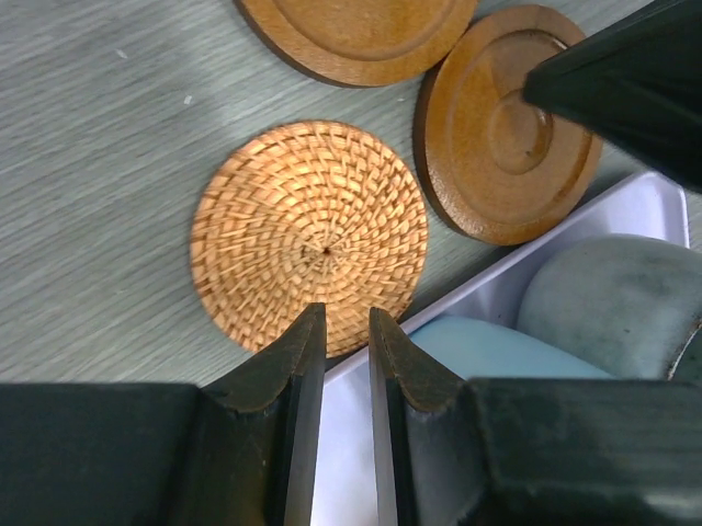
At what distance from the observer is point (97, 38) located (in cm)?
14.2

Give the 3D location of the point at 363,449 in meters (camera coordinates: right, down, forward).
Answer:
(0.007, 0.100, 0.231)

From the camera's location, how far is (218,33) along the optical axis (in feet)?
0.51

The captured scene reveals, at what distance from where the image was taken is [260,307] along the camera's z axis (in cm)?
18.4

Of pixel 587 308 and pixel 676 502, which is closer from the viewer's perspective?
pixel 676 502

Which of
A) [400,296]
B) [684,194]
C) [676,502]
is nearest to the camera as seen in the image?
[676,502]

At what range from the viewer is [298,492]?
84mm

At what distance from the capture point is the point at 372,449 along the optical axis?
23.3 centimetres

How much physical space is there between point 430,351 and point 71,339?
0.14 m

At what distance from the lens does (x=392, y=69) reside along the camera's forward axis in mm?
172

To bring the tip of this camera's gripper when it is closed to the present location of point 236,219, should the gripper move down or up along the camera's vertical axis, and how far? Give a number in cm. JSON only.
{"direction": "up", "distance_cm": 3.5}

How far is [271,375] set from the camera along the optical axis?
84mm

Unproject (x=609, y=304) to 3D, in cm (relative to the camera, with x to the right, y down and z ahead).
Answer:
(11.2, 1.7, 18.5)

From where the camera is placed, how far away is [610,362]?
18.0cm

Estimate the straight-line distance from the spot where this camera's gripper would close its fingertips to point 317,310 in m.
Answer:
0.02

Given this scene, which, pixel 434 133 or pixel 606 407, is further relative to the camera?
pixel 434 133

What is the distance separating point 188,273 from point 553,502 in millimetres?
166

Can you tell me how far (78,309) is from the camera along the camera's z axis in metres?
0.16

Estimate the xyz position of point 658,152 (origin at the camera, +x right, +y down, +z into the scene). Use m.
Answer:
(0.116, -0.042, 0.161)

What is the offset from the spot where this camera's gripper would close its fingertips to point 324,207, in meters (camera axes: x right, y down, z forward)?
(-0.009, -0.041, 0.033)

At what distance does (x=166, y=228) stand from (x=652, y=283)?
200 millimetres

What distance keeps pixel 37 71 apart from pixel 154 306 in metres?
0.09

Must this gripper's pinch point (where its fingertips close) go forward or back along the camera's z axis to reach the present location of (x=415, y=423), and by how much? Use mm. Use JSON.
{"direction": "back", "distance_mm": 101}

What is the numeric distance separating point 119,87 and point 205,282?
7.7cm

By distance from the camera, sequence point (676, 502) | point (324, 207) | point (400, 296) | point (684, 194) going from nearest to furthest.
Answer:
point (676, 502), point (324, 207), point (400, 296), point (684, 194)

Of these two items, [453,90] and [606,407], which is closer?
[606,407]

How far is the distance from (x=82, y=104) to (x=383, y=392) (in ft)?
0.46
